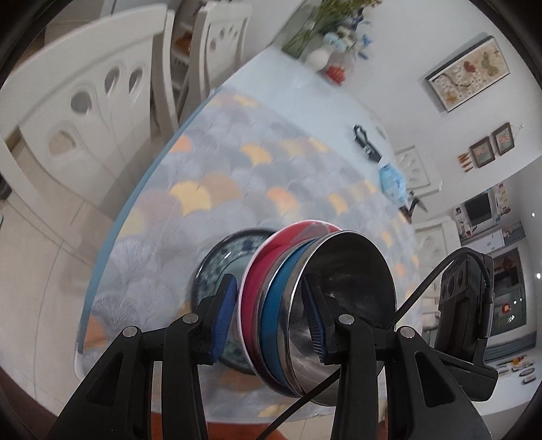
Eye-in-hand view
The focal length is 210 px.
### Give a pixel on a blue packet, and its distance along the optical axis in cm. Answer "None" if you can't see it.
x=393, y=182, 56.4 cm

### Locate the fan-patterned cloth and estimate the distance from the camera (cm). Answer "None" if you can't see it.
x=237, y=176, 29.8 cm

